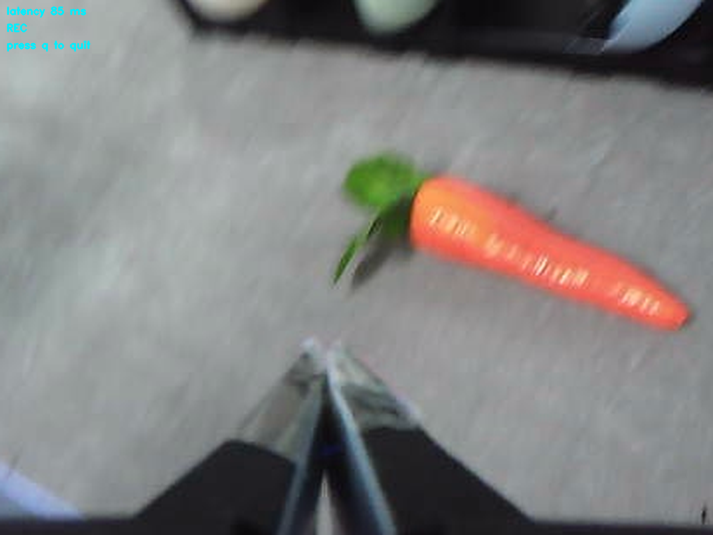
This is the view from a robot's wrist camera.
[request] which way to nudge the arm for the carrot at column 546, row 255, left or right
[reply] right
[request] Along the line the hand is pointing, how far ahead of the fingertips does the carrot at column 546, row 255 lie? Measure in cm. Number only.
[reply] 23.4
